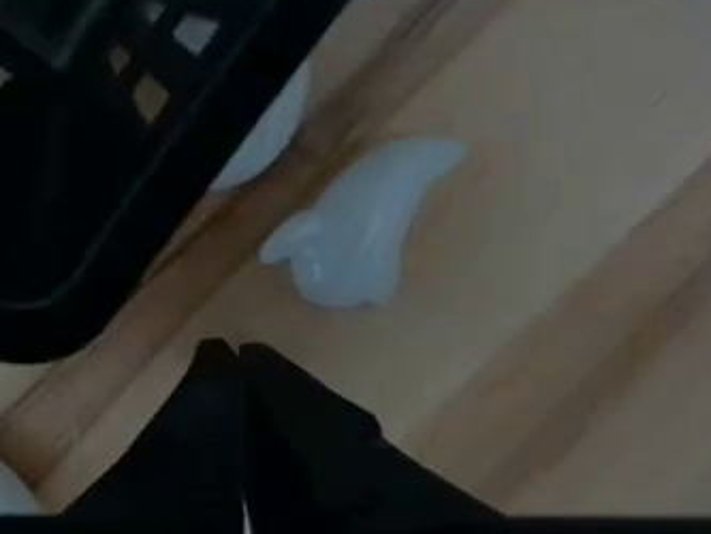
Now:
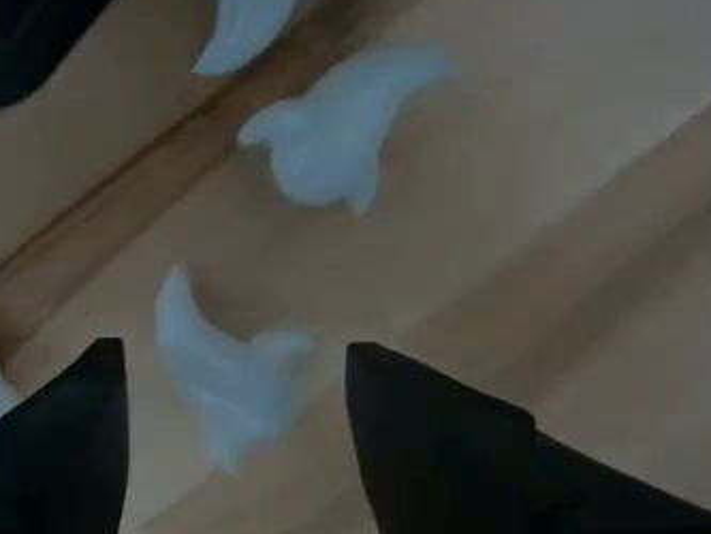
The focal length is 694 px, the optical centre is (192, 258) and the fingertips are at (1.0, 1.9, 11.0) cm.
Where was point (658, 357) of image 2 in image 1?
[684, 393]
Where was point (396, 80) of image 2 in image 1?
[411, 174]
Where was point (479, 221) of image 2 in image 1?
[501, 291]
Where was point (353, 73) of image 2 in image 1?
[366, 174]
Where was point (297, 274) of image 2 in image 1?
[328, 367]
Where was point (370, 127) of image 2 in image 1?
[388, 227]
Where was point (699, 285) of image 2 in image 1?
out of view
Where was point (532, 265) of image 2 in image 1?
[557, 325]
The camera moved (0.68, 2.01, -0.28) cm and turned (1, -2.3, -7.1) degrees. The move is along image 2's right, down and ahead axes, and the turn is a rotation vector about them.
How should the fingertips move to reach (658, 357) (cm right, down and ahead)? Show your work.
In image 1: (684, 393)
Lens distortion: small
Without the rotation = (684, 393) rotated by (-1, 2.3, 7.1) degrees = (707, 473)
Parallax in y = 473 - 357 = 116 px
Pixels from centre = 473 - 258 = 215 px
Depth = (focal length * move down - pixels from centre * move ahead) / parallax = (694 * 2.01 - 215 * (-0.28)) / 116 = (1394.94 - (-60.2)) / 116 = 1455.14 / 116 = 12.5 cm
Right of the camera = (x - centre x) * depth / focal length = (658 - 192) * 12.5 / 694 = 8.4 cm
Down from the camera = (y - centre y) * depth / focal length = (357 - 258) * 12.5 / 694 = 1.8 cm
Offset = (right, down, depth) - fingertips = (8.4, 1.8, 12.5) - (1.0, 1.9, 11.0) = (7.4, -0.1, 1.5) cm
Would the fingertips close on that exact spot? no
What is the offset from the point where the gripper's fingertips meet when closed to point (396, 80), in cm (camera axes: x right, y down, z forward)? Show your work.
In image 1: (411, 174)
Lens distortion: small
Without the rotation = (411, 174) rotated by (-1, 2.3, 7.1) degrees = (450, 215)
Parallax in y = 215 - 80 = 135 px
Pixels from centre = 215 - 258 = -43 px
Depth = (focal length * move down - pixels from centre * move ahead) / parallax = (694 * 2.01 - (-43) * (-0.28)) / 135 = (1394.94 - 12.04) / 135 = 1382.9 / 135 = 10.2 cm
Right of the camera = (x - centre x) * depth / focal length = (396 - 192) * 10.2 / 694 = 3.0 cm
Down from the camera = (y - centre y) * depth / focal length = (80 - 258) * 10.2 / 694 = -2.6 cm
Offset = (right, down, depth) - fingertips = (3.0, -2.6, 10.2) - (1.0, 1.9, 11.0) = (2.0, -4.5, -0.8) cm
Would the fingertips close on that exact spot? no
